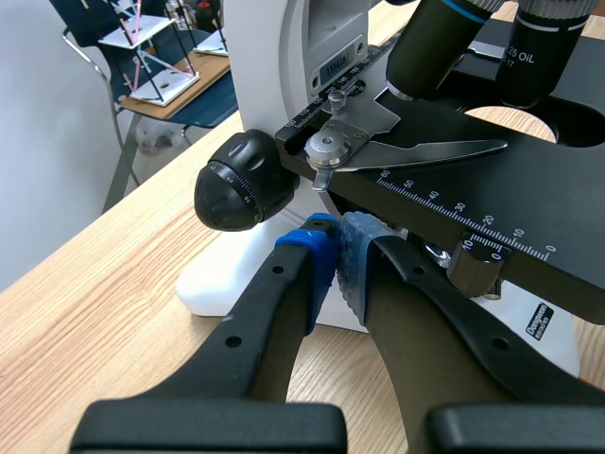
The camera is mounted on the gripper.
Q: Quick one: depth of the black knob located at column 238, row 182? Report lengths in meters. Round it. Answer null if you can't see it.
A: The depth is 0.21m.
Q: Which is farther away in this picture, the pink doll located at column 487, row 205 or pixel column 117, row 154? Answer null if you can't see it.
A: null
